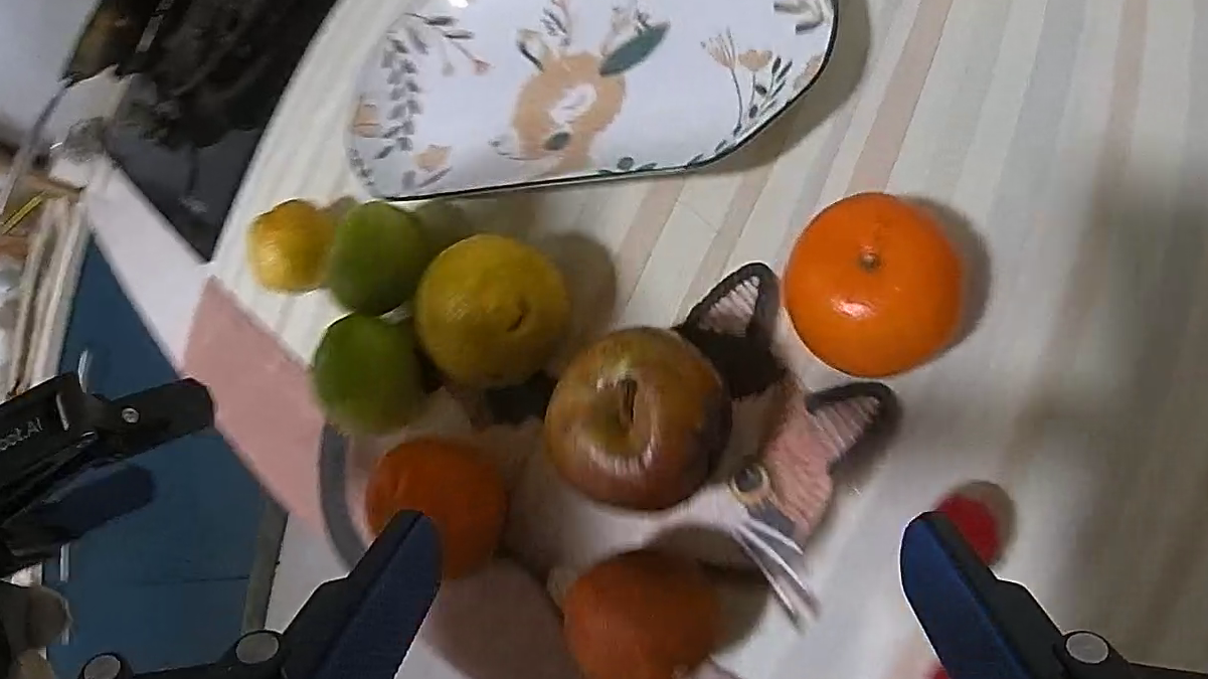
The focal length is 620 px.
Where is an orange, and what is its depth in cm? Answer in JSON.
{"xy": [872, 274], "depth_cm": 18.6}
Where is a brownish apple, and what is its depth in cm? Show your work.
Position in the image: (637, 418)
Edge pixels: (597, 500), (681, 338)
Apparent span = √((681 - 597)² + (500 - 338)²) = 182 px
Real span ≈ 6.1 cm
Distance = focal length · real span / apparent span = 620 · 6.1 / 182 = 20.8 cm
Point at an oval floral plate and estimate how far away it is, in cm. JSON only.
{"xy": [649, 41], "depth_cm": 27.8}
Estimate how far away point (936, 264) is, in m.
0.182
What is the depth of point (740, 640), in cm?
22.3
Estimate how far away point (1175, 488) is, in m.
0.173
